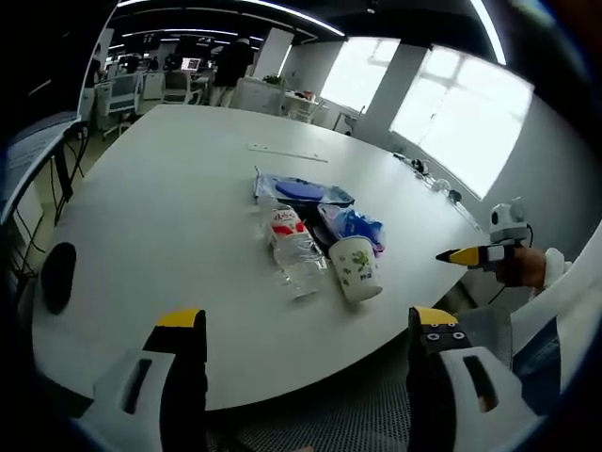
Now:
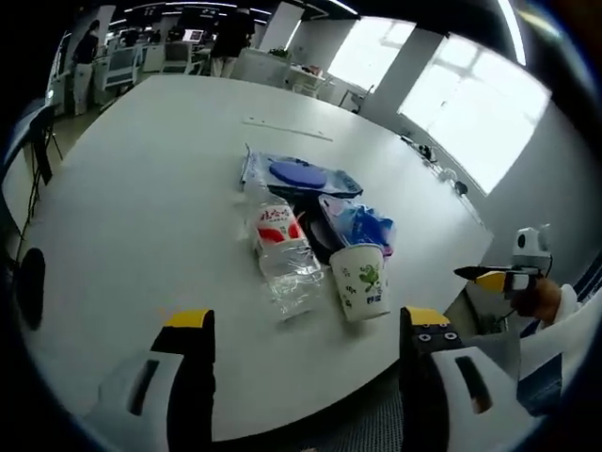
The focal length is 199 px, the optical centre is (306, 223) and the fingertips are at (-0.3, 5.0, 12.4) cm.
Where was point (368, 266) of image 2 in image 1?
[358, 251]
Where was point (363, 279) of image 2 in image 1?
[356, 261]
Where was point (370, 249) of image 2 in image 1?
[359, 239]
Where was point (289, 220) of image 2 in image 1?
[295, 220]
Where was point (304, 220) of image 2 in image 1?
[307, 225]
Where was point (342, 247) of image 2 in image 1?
[337, 240]
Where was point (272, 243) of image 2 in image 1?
[284, 235]
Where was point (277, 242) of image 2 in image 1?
[287, 235]
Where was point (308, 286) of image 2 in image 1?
[314, 271]
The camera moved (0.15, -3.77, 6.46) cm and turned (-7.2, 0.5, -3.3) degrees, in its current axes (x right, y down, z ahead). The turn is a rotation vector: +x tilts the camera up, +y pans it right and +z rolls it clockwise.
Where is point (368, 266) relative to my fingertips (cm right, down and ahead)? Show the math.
In image 1: (358, 251)
Lens distortion: small
Without the rotation = (358, 251) rotated by (7.2, -0.5, 3.3) degrees = (355, 229)
Shift in y = 229 − 266 = -37 px
Pixels from centre = 229 − 223 = 6 px
Depth = (focal length × move down − pixels from centre × move ahead) ÷ shift = (199 × (-3.77) − 6 × 6.46) ÷ (-37) = (-750.23 − 38.76) ÷ (-37) = -788.99 ÷ (-37) = 21.3 cm
Right of the camera ≈ 6.9 cm
Down from the camera ≈ 4.7 cm
Offset = (right, down, depth) − fingertips = (6.9, 4.7, 21.3) − (-0.3, 5.0, 12.4) = (7.2, -0.3, 8.9) cm
If I closed now, would that point be between the fingertips? no
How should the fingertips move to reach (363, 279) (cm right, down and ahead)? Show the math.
In image 1: (356, 261)
Lens distortion: small
Without the rotation = (356, 261) rotated by (7.2, -0.5, 3.3) degrees = (352, 238)
Shift in y = 238 − 279 = -41 px
Pixels from centre = 238 − 223 = 15 px
Depth = (focal length × move down − pixels from centre × move ahead) ÷ shift = (199 × (-3.77) − 15 × 6.46) ÷ (-41) = (-750.23 − 96.9) ÷ (-41) = -847.13 ÷ (-41) = 20.7 cm
Right of the camera ≈ 6.2 cm
Down from the camera ≈ 6.1 cm
Offset = (right, down, depth) − fingertips = (6.2, 6.1, 20.7) − (-0.3, 5.0, 12.4) = (6.5, 1.1, 8.3) cm
If I closed now, would that point be between the fingertips? no
